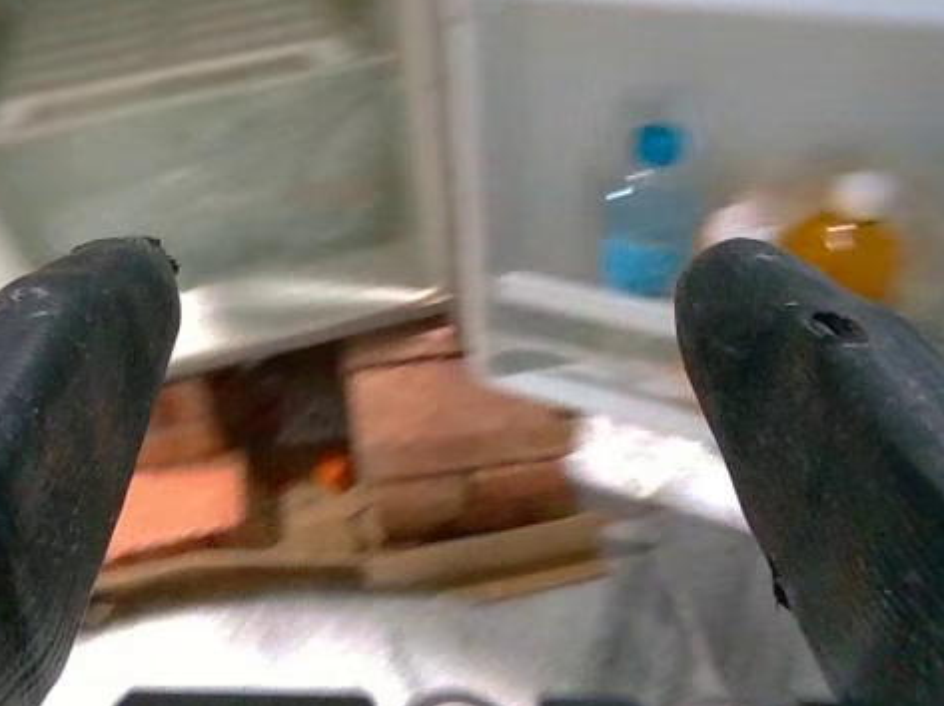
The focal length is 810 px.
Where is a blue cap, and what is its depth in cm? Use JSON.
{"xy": [659, 140], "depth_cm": 51.7}
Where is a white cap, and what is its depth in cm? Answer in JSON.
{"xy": [863, 194], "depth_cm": 49.0}
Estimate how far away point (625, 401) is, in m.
0.63
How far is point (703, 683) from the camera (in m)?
0.78
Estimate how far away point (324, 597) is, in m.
0.87
